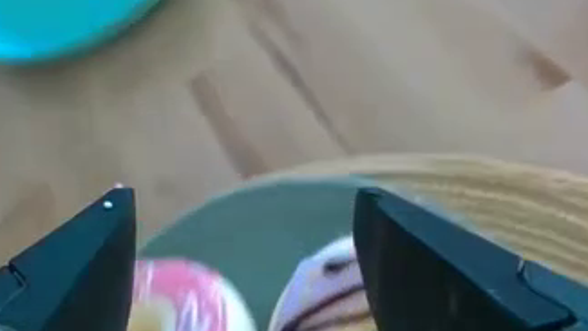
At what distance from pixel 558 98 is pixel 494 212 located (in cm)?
5.5

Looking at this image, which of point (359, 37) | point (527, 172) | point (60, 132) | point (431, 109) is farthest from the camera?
point (60, 132)

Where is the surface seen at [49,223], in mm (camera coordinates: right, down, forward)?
(-121, 29, 280)

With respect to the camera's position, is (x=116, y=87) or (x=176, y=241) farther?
(x=116, y=87)

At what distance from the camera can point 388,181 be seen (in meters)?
0.244

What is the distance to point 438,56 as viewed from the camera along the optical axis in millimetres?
267

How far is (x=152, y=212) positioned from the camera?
0.880 feet

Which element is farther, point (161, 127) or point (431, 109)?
point (161, 127)

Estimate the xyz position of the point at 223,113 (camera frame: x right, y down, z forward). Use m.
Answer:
(-0.035, -0.025, 0.283)

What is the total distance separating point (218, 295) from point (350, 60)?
132mm

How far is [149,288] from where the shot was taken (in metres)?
0.201

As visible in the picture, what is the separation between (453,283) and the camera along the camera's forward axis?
8.2 cm

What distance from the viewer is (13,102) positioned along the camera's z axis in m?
0.325

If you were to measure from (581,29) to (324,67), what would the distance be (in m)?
0.105

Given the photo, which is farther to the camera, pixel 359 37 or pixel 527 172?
pixel 359 37

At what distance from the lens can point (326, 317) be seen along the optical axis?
19.7 centimetres

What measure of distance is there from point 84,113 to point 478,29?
0.653ft

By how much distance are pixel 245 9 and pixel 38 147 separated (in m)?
0.134

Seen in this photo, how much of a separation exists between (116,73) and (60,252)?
0.253 meters

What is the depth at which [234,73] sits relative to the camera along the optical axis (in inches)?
11.50

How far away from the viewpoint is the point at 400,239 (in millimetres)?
95

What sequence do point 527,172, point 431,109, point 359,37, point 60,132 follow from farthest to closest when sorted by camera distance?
point 60,132 > point 359,37 > point 431,109 > point 527,172

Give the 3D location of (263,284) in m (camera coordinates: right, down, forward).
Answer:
(-0.013, 0.046, 0.233)
